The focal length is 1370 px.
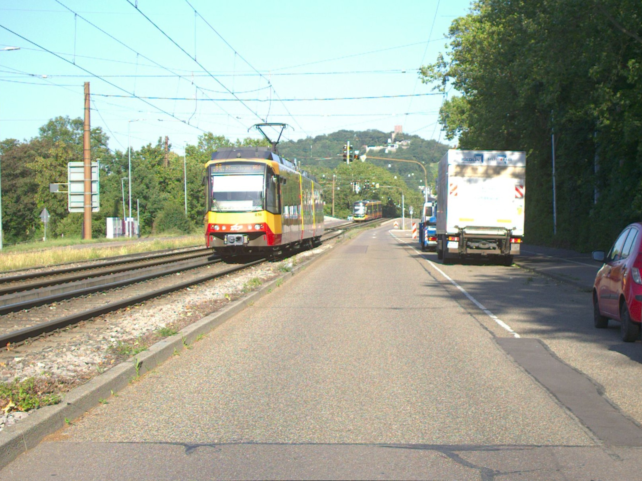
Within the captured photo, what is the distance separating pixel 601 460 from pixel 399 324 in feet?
37.1

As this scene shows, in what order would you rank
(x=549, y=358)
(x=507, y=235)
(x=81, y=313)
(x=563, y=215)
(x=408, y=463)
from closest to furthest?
(x=408, y=463) → (x=549, y=358) → (x=81, y=313) → (x=507, y=235) → (x=563, y=215)

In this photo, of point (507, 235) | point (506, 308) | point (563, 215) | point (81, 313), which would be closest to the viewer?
point (81, 313)

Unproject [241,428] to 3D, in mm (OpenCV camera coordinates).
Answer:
(-574, 1351, 9932)

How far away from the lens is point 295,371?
13.5 metres

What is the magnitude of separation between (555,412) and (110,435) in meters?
3.62

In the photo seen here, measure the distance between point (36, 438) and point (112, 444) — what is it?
20.7 inches

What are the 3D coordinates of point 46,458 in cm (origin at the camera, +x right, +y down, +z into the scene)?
(-170, 134, 852)

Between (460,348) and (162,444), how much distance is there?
771 centimetres

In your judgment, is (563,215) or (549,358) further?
(563,215)

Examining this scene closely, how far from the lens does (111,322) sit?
19.1 m

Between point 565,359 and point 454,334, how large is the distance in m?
3.23

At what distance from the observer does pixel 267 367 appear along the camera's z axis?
13.9m

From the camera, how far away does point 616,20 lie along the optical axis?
4259 cm

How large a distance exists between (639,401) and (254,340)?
6.22 metres

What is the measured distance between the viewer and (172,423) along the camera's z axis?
10122mm

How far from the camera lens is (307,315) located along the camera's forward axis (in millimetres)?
21117

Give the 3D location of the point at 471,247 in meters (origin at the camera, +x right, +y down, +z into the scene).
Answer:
(4.97, 0.25, 45.54)

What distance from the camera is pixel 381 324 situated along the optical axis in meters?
19.9

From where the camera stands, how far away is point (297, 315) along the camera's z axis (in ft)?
69.1

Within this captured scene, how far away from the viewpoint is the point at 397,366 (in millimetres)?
14229

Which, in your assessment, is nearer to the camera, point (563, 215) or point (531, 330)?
point (531, 330)

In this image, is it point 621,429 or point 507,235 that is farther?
point 507,235
